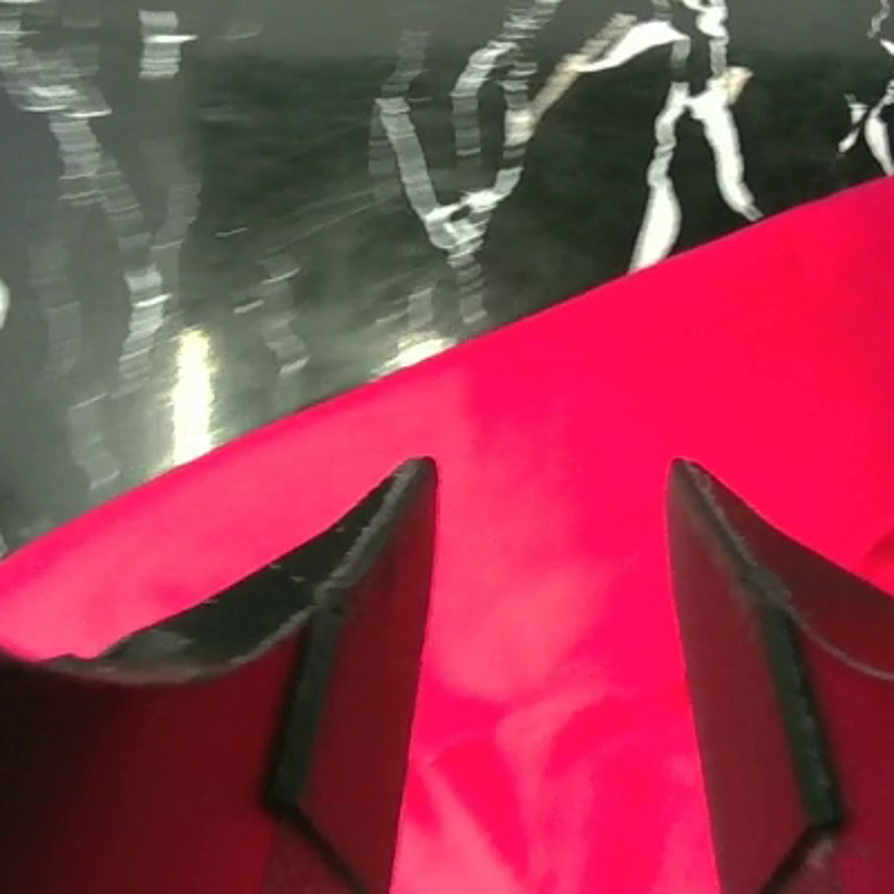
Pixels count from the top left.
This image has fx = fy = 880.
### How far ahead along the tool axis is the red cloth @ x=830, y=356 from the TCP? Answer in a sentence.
The remaining forward travel before the fingers are even with the red cloth @ x=830, y=356 is 0.043 metres.

